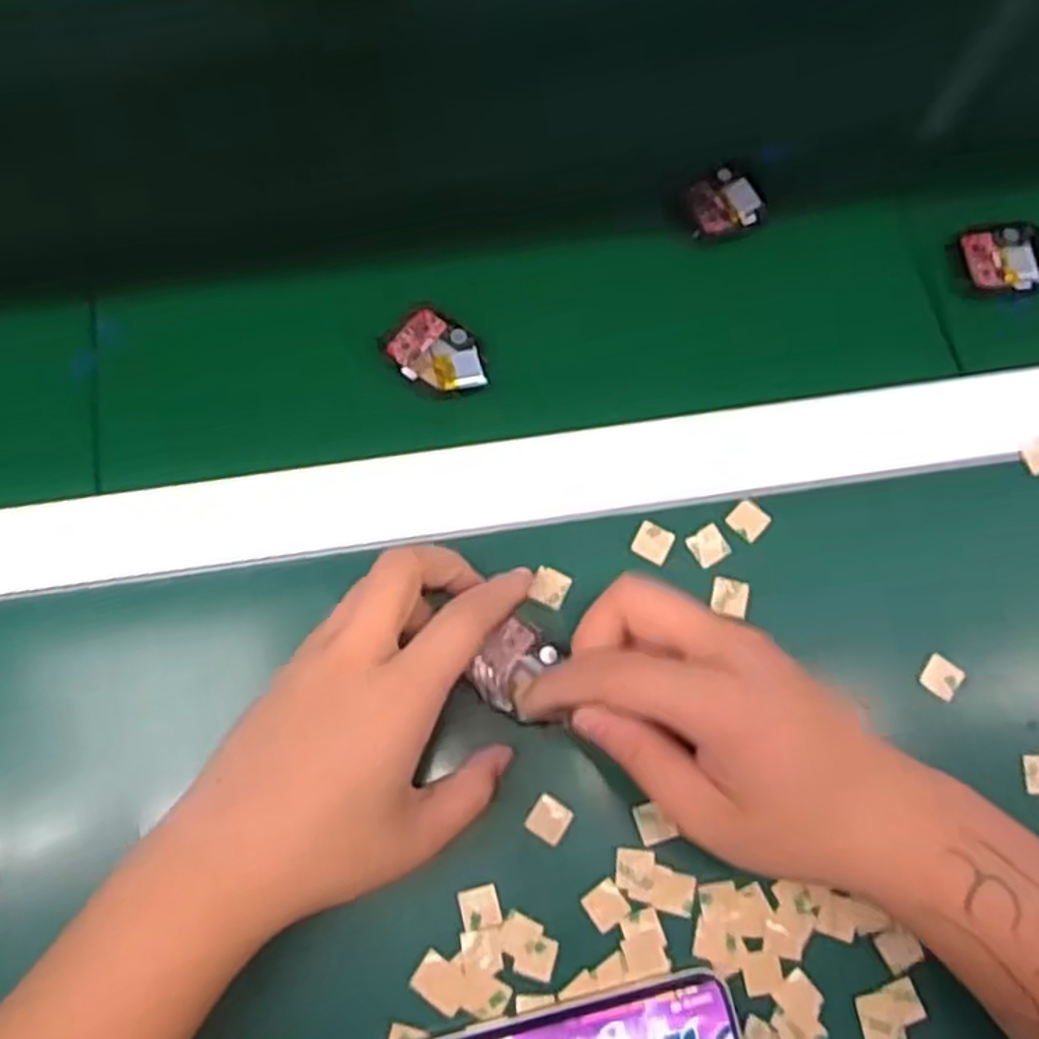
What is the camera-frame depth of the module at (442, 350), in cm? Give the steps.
Edges: (382, 349), (481, 349)
True span across the line of sight ≈ 4.6 cm
Apparent span = 481 - 382 = 99 px
Focal length ≈ 880 px
Distance from the camera = focal length * true span / apparent span = 880 * 4.6 / 99 = 40.9 cm
